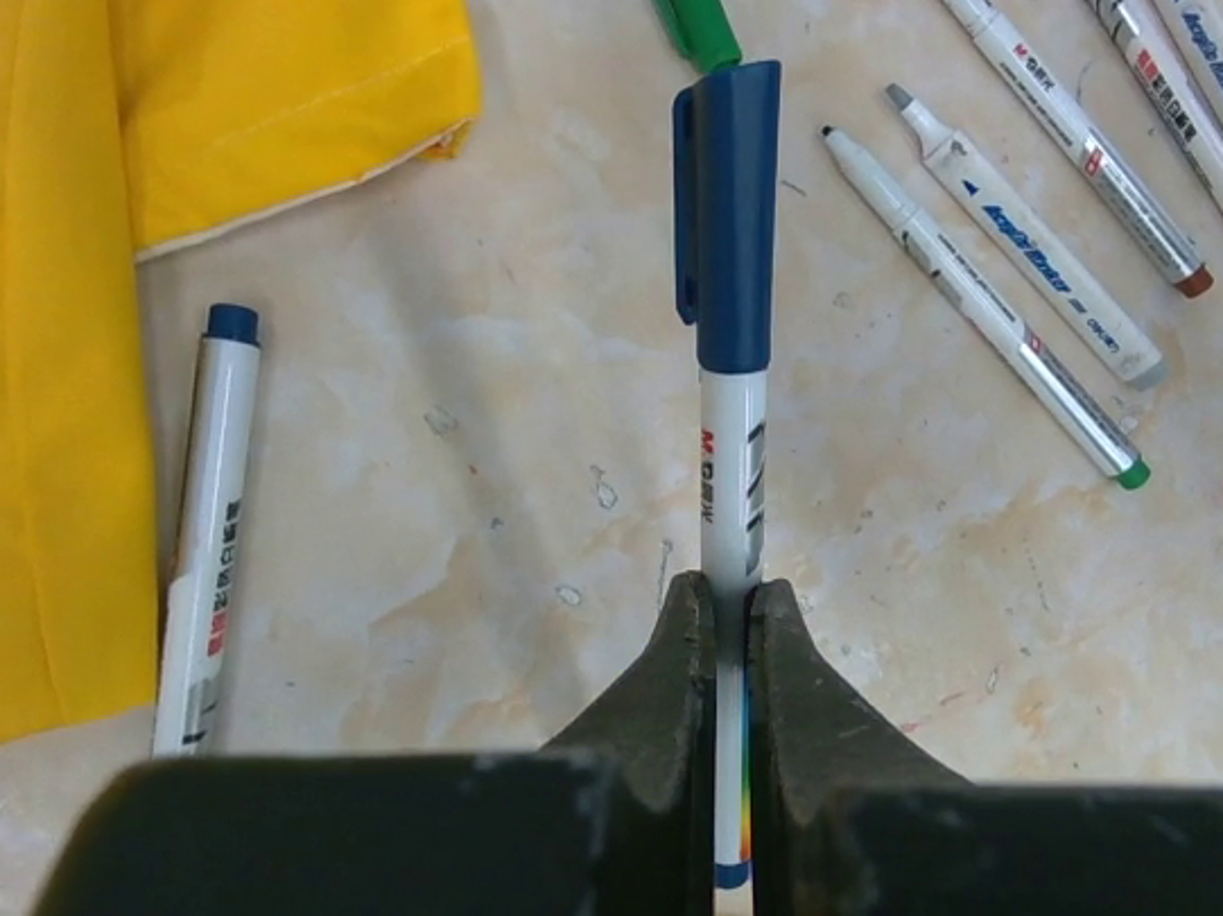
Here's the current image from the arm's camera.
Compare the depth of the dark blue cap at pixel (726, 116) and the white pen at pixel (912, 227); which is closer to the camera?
The dark blue cap
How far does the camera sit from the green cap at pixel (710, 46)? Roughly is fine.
210 mm
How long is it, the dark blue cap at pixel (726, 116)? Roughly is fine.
40 mm
